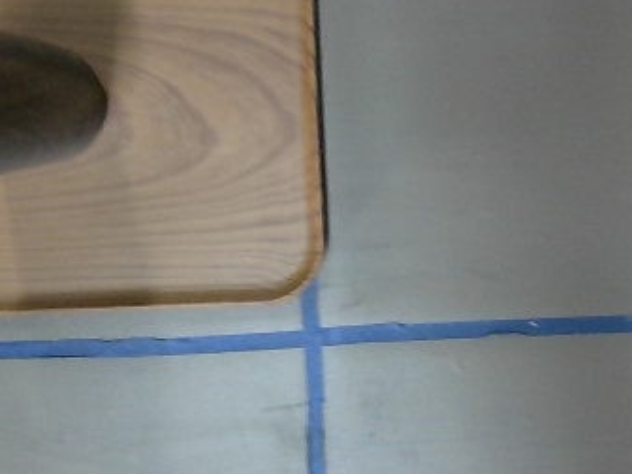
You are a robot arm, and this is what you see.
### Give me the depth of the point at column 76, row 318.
503 mm.

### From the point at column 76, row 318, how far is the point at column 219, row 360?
84 mm.

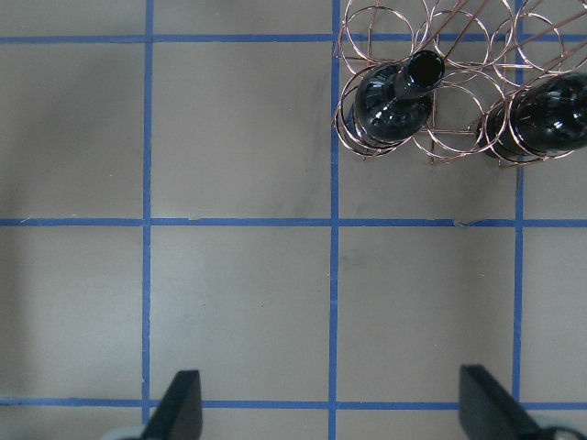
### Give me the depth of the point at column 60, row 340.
555 mm.

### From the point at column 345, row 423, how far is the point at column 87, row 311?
368 mm.

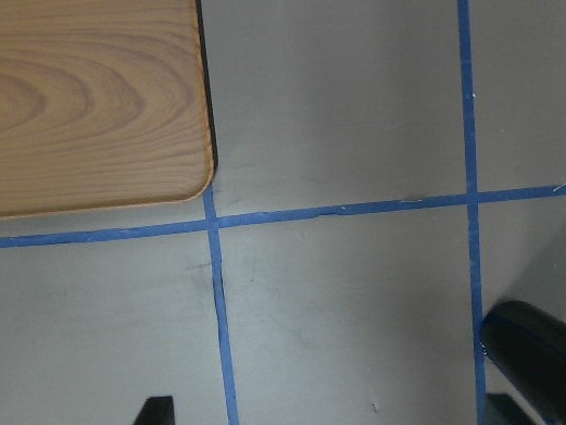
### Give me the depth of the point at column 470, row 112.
452 mm.

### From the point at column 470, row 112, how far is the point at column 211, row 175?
240 mm.

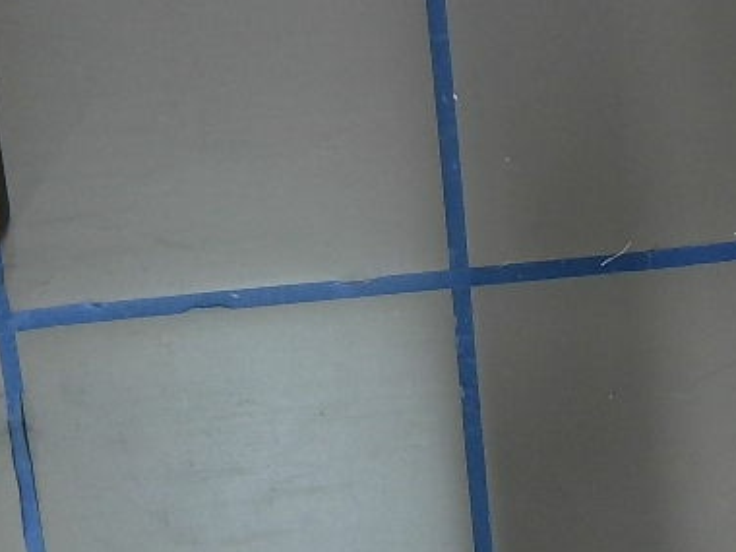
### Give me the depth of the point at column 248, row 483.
480 mm.

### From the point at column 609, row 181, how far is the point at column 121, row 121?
251 mm.

